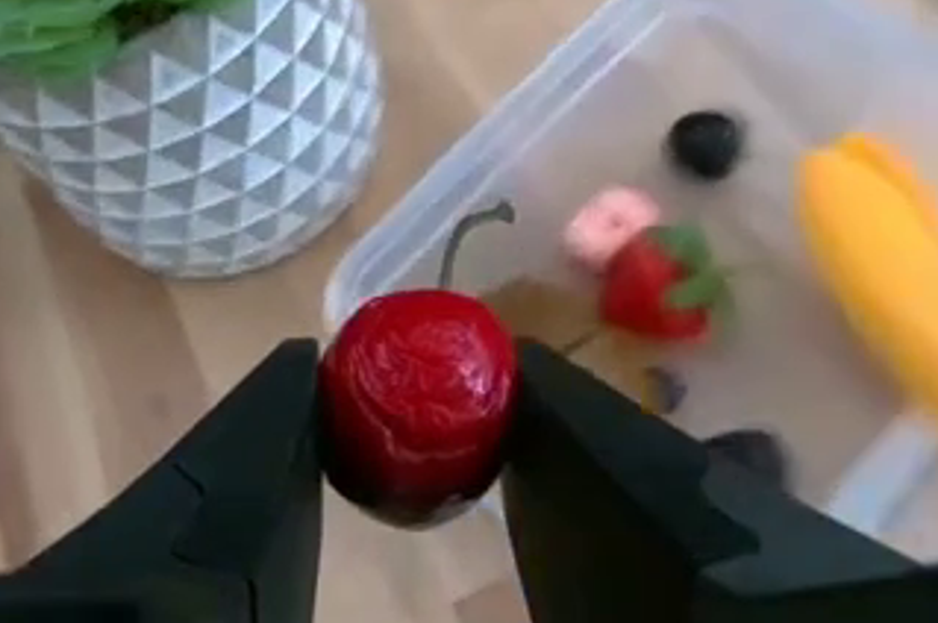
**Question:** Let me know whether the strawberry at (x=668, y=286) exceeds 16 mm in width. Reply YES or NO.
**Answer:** YES

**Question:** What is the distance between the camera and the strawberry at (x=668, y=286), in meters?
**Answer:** Looking through the camera, the strawberry at (x=668, y=286) is about 0.276 m away.

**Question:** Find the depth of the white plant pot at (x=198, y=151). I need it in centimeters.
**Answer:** The white plant pot at (x=198, y=151) lies at roughly 27.9 cm from the camera.

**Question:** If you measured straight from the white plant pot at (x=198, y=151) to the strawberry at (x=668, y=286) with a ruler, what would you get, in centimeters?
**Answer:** The distance of the white plant pot at (x=198, y=151) from the strawberry at (x=668, y=286) is about 14.2 cm.

